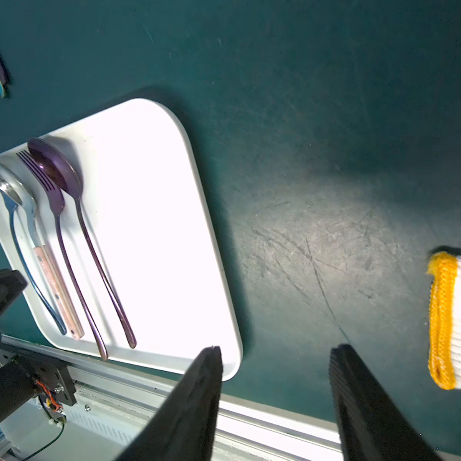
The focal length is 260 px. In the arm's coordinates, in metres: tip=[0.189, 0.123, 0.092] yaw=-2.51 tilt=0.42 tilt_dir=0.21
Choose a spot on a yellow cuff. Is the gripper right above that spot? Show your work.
Yellow cuff: at (443, 263)
Where the gripper would land: (327, 269)
Gap right in the image ≈ 0.062 m
Gap up in the image ≈ 0.018 m
Image right, in the arm's axes = (cos(yaw), sin(yaw)) = (cos(-2.51), sin(-2.51)) = (-0.807, -0.590)
Image up, in the arm's axes = (-sin(yaw), cos(yaw)) = (0.590, -0.807)
Move = gap right × image right + gap up × image up = 0.062 × (-0.807, -0.590) + 0.018 × (0.590, -0.807) = (-0.039, -0.051) m
Target = tip + move = (0.189, 0.123) + (-0.039, -0.051) = (0.150, 0.072) m
Length of the move = √((-0.039)² + (-0.051)²) = 0.064 m
Lined up (within 0.02 m)? 0.064 ≥ 0.02, so no
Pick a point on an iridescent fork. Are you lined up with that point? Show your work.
Iridescent fork: at (54, 194)
Where the gripper would land: (327, 269)
Gap right in the image ≈ -0.266 m
Gap up in the image ≈ 0.029 m
Image right, in the arm's axes = (cos(yaw), sin(yaw)) = (cos(-2.51), sin(-2.51)) = (-0.807, -0.590)
Image up, in the arm's axes = (-sin(yaw), cos(yaw)) = (0.590, -0.807)
Move = gap right × image right + gap up × image up = -0.266 × (-0.807, -0.590) + 0.029 × (0.590, -0.807) = (0.232, 0.134) m
Target = tip + move = (0.189, 0.123) + (0.232, 0.134) = (0.421, 0.257) m
Length of the move = √(0.232² + 0.134²) = 0.268 m
Lined up (within 0.02 m)? 0.268 ≥ 0.02, so no
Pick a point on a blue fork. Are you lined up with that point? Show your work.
Blue fork: at (10, 205)
Where the gripper would land: (327, 269)
Gap right in the image ≈ -0.359 m
Gap up in the image ≈ 0.010 m
Image right, in the arm's axes = (cos(yaw), sin(yaw)) = (cos(-2.51), sin(-2.51)) = (-0.807, -0.590)
Image up, in the arm's axes = (-sin(yaw), cos(yaw)) = (0.590, -0.807)
Move = gap right × image right + gap up × image up = -0.359 × (-0.807, -0.590) + 0.010 × (0.590, -0.807) = (0.296, 0.204) m
Target = tip + move = (0.189, 0.123) + (0.296, 0.204) = (0.485, 0.327) m
Length of the move = √(0.296² + 0.204²) = 0.359 m
Lined up (within 0.02 m)? 0.359 ≥ 0.02, so no
